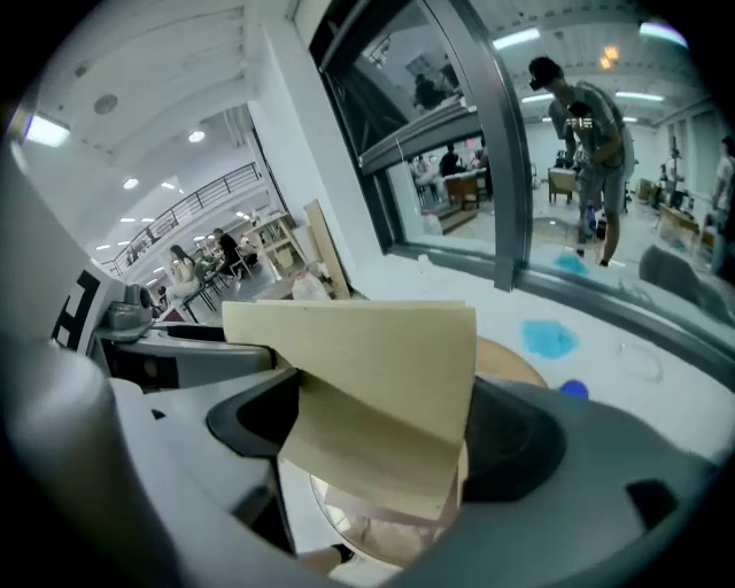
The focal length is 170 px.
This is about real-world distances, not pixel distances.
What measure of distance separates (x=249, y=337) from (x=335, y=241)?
1347mm

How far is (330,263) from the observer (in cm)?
178.8

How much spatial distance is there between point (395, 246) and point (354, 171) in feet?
1.97

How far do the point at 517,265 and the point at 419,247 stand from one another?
650mm

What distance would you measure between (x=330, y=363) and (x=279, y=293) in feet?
6.85

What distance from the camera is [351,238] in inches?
45.98

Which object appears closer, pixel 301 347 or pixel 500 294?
pixel 301 347

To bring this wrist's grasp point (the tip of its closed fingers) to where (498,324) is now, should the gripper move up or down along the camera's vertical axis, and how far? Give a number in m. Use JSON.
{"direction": "down", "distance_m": 0.062}

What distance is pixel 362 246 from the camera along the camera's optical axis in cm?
122.5

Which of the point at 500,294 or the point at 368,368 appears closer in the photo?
the point at 368,368

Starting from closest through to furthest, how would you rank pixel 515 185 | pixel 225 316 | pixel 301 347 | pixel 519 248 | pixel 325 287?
pixel 301 347 < pixel 225 316 < pixel 515 185 < pixel 519 248 < pixel 325 287

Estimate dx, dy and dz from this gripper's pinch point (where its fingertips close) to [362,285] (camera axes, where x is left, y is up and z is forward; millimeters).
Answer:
(91, 97, 1260)

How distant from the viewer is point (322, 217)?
131.5cm

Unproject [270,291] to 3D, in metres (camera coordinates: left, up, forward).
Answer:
(1.286, -0.003, 1.936)

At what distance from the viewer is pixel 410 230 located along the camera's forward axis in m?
1.30

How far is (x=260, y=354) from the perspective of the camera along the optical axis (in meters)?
0.09

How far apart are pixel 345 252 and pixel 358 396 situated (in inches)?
50.73

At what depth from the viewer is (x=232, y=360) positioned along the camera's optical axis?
83 mm

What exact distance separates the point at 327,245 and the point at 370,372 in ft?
5.30

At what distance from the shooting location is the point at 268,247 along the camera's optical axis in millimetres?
1867

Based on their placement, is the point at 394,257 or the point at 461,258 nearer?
the point at 461,258

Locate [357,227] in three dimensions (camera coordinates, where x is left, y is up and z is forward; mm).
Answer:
(118, 441, 1160)

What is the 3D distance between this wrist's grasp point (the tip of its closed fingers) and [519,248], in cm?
70.6

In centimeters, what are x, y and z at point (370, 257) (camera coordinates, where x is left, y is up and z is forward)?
(3.2, 25.2, 129.3)

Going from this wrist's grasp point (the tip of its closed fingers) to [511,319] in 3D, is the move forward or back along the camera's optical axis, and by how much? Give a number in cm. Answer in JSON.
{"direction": "forward", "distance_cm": 39.3}

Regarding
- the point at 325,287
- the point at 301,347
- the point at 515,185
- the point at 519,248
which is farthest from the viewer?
the point at 325,287

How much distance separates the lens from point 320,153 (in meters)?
0.86
